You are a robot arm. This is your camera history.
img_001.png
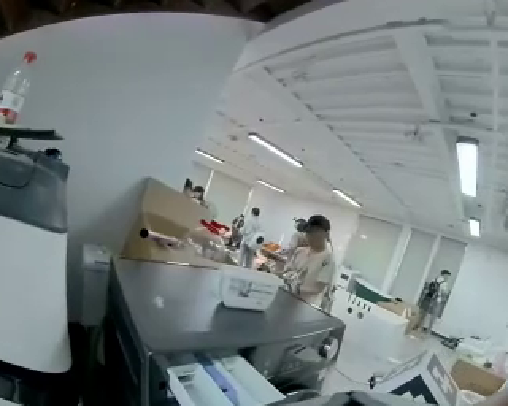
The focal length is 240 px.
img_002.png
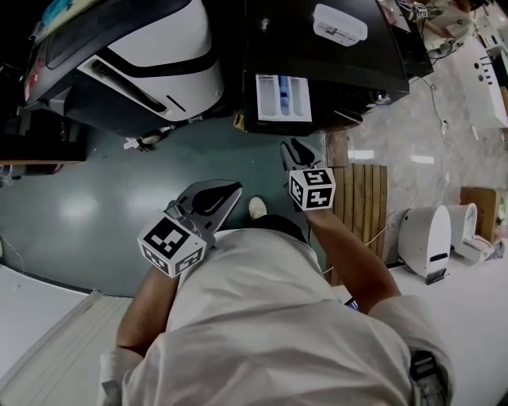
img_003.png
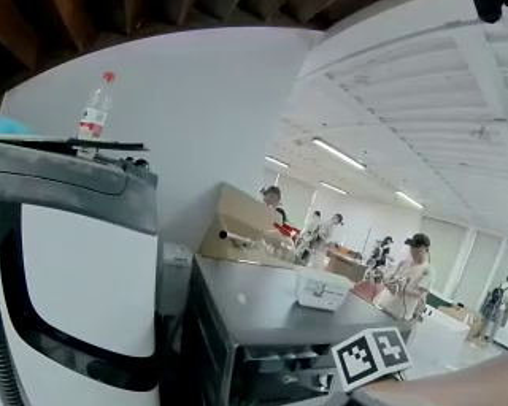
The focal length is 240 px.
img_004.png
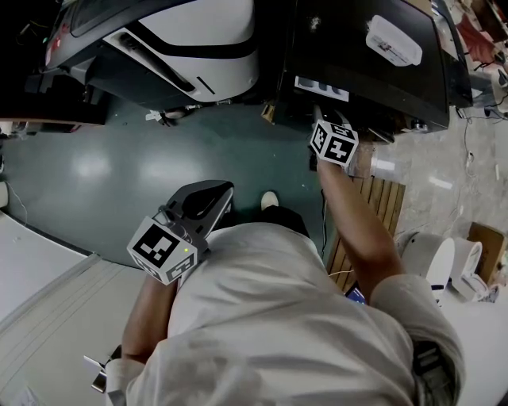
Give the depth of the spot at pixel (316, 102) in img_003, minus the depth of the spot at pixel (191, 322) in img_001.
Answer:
2.8 meters
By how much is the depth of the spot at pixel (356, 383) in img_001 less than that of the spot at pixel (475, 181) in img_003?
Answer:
0.8 meters
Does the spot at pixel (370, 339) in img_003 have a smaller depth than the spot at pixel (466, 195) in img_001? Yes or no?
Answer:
Yes
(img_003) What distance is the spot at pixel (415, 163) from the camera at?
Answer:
Roughly 3.4 meters
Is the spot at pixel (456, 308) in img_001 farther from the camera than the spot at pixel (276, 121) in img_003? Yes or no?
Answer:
Yes
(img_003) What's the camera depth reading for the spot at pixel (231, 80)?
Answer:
Roughly 1.7 meters
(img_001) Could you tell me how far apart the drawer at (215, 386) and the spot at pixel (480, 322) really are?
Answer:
Roughly 4.8 meters
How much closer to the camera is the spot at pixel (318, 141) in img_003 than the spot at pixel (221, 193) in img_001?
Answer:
1.3 meters
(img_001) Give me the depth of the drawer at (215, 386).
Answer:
Roughly 0.3 meters
